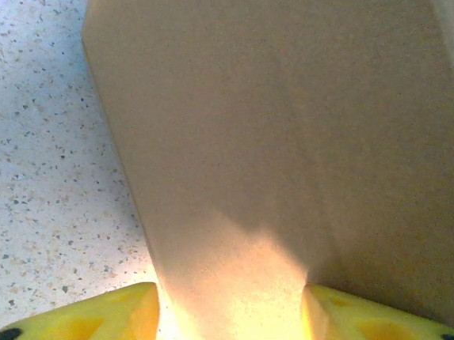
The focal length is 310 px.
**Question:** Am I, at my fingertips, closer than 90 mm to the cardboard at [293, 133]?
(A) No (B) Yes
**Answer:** (B) Yes

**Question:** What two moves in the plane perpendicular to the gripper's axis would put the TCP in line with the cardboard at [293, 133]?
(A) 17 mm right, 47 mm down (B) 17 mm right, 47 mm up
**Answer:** (B) 17 mm right, 47 mm up

